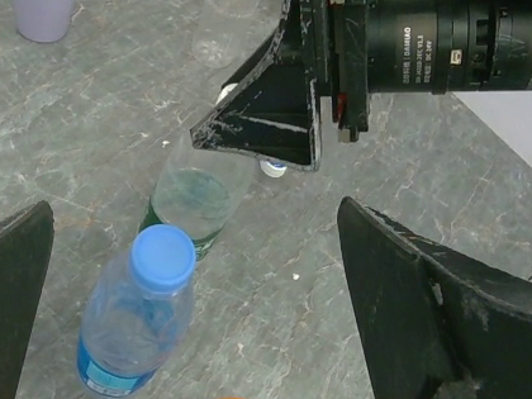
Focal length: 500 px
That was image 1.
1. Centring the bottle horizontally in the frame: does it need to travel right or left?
right
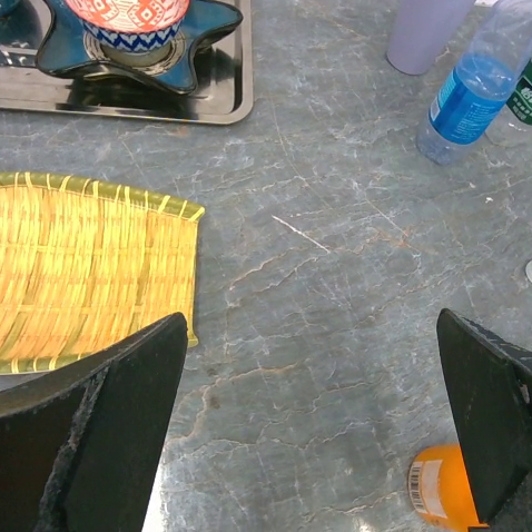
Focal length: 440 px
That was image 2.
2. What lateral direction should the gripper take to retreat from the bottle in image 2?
left
